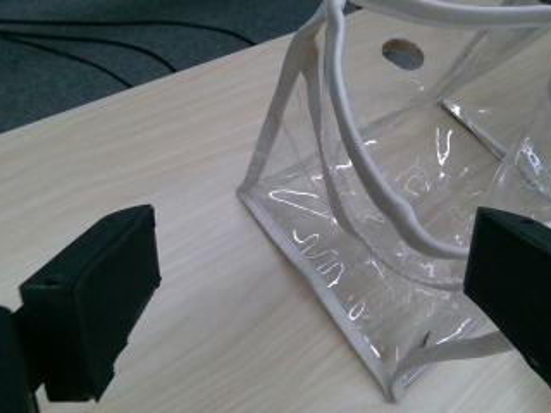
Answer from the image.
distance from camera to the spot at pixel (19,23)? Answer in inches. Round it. I'd say 50in.
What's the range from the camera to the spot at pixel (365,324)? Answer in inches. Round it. 11in.
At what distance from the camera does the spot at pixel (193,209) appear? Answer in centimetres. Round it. Depth: 32cm.
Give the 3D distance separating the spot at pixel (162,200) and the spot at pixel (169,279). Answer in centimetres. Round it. I'd say 7cm.
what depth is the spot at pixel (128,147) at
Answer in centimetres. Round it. Estimated at 34cm.
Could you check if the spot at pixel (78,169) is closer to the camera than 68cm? yes
